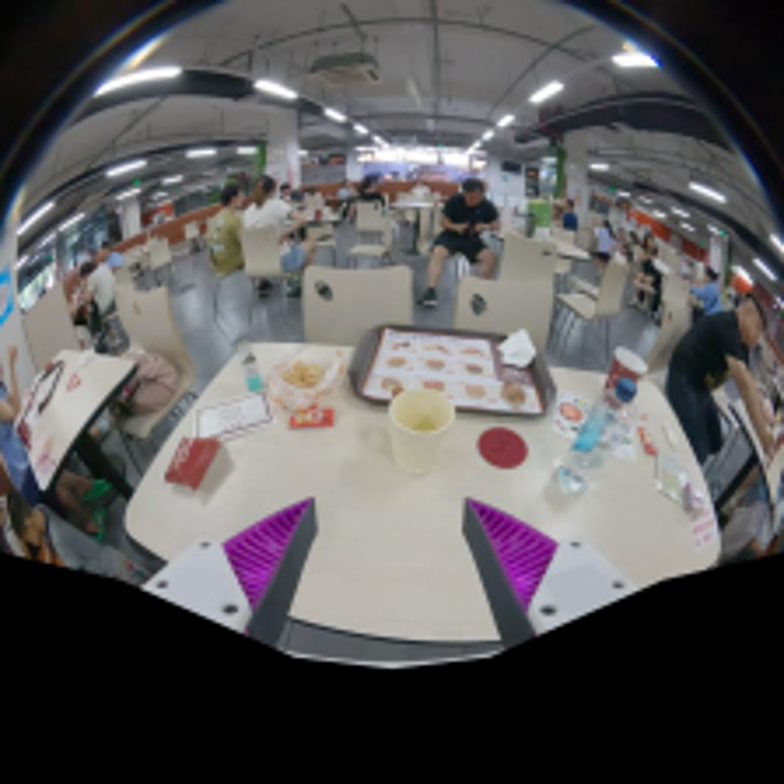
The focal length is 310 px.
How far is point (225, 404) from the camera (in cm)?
57.2
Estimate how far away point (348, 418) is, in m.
0.555
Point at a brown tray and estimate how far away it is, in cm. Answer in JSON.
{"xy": [362, 362], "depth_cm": 64.4}
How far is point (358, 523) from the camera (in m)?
0.396
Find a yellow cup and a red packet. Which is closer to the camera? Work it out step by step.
Yellow cup: pixel (421, 421), depth ≈ 48.4 cm
Red packet: pixel (190, 460), depth ≈ 41.1 cm
Compare the depths: 41.1 < 48.4
Answer: red packet
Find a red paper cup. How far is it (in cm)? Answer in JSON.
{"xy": [628, 362], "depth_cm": 51.0}
